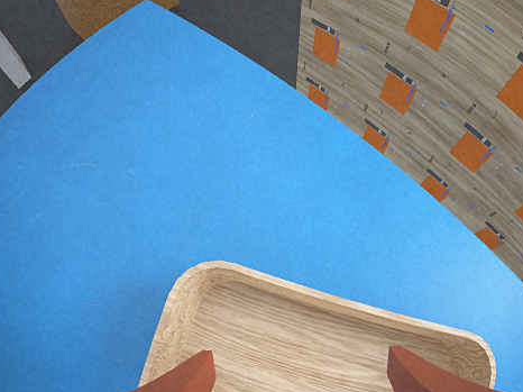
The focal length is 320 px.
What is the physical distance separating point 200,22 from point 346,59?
4.697 feet

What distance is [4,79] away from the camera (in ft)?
5.669

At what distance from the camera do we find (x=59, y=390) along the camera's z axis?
171mm

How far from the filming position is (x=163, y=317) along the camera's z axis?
14.2 cm

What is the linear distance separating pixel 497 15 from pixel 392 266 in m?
0.369

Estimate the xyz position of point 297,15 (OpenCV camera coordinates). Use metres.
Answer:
(0.187, -1.044, 1.666)

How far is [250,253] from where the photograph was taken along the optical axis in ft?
0.664

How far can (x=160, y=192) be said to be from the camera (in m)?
0.223

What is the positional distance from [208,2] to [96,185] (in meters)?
1.970

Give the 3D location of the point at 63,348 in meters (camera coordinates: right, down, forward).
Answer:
(-0.145, 0.104, 0.183)

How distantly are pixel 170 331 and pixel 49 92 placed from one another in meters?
0.280

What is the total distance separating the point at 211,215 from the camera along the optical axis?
214 millimetres

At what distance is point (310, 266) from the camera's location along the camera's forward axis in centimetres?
19.7

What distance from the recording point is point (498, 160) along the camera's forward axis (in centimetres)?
45.0

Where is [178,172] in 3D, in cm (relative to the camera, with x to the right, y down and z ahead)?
(-6.0, -1.7, 22.8)

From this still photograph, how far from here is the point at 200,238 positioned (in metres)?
0.208
